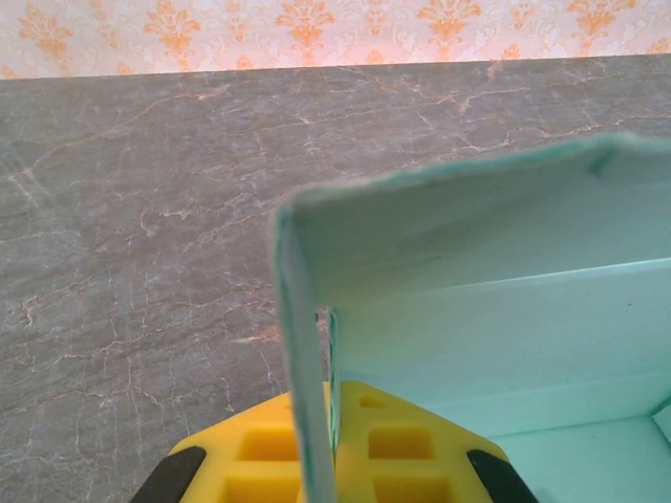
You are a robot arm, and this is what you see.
Prompt: Tell me the distance from the viewpoint to the spot at pixel <165, 123>. (in centimeters)
Response: 37.6 cm.

Prompt: Which has the lower depth value, the spot at pixel <151, 318> or the spot at pixel <562, 430>?
Response: The spot at pixel <562, 430>.

Prompt: distance from camera to the spot at pixel <470, 345>? (in centimeters)
Response: 11.2 cm.

